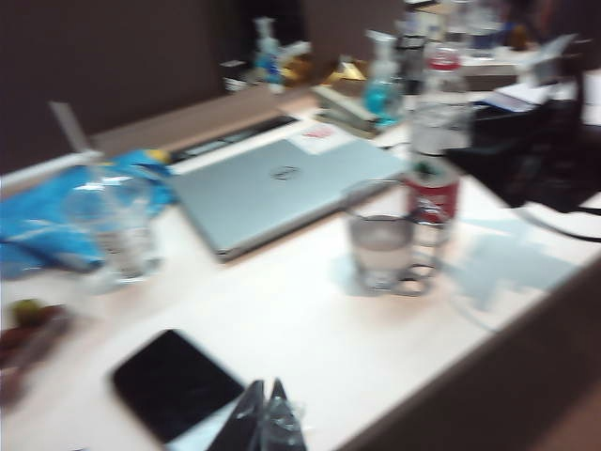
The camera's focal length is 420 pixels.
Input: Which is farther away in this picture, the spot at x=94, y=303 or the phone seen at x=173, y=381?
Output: The spot at x=94, y=303.
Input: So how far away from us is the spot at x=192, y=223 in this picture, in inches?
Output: Around 24.2 inches.
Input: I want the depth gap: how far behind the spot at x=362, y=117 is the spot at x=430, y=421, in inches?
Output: Around 14.0 inches.
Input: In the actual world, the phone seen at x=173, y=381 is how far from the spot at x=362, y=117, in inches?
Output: Around 21.7 inches.
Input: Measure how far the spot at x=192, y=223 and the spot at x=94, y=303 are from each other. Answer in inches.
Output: Around 6.7 inches.
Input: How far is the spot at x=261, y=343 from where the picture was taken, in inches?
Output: Around 17.1 inches.
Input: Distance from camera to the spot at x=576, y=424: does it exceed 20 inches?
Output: Yes.
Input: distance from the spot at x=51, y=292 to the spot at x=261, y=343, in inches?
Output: Around 11.2 inches.
